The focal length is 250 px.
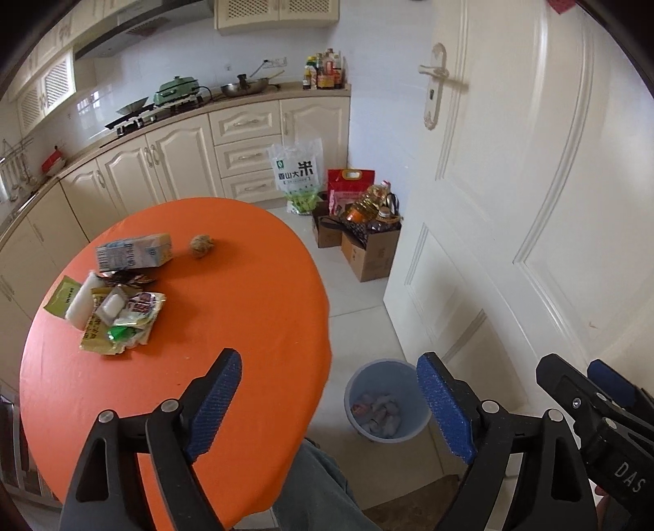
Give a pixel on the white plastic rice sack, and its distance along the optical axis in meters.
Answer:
(297,172), 1.403 meters

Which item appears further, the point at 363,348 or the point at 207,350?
the point at 363,348

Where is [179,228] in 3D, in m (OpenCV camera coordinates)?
(-0.263, -0.099, 0.389)

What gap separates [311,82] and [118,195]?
1427 mm

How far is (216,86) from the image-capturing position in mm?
1155

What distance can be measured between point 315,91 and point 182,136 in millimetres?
795

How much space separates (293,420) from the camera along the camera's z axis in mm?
199

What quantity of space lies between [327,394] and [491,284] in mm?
693

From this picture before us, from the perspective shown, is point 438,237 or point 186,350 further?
point 438,237

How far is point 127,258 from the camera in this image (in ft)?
0.933

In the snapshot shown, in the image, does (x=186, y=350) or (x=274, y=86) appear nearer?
(x=186, y=350)

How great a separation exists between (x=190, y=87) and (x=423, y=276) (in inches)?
64.16

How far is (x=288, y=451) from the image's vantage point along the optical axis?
180 millimetres

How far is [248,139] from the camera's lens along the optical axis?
49.52 inches

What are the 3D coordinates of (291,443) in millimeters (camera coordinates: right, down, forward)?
(-32, 135, 185)

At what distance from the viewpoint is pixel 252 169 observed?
1410mm

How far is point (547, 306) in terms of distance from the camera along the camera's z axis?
0.312m

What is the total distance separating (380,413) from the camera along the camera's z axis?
0.796 metres
